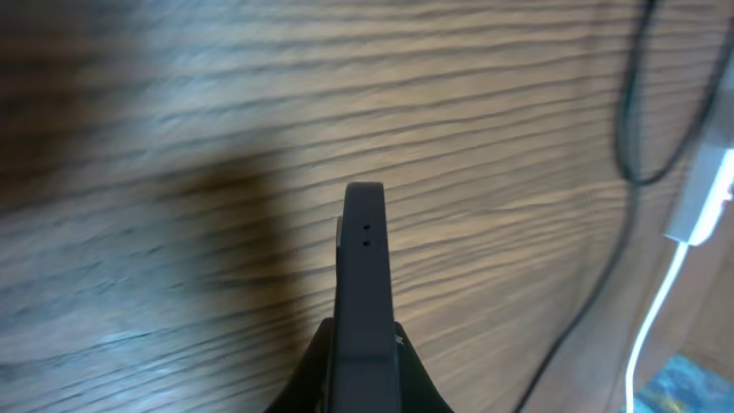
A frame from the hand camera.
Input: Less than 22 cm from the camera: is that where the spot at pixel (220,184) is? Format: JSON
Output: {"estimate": true}
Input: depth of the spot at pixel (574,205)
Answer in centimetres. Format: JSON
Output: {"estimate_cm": 25}
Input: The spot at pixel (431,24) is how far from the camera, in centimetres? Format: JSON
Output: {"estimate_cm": 13}
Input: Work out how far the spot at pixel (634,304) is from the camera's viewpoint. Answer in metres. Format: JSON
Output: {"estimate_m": 0.42}
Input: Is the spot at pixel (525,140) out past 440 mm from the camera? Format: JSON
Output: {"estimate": false}
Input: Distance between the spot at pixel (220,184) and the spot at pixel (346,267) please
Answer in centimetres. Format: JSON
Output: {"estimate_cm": 5}
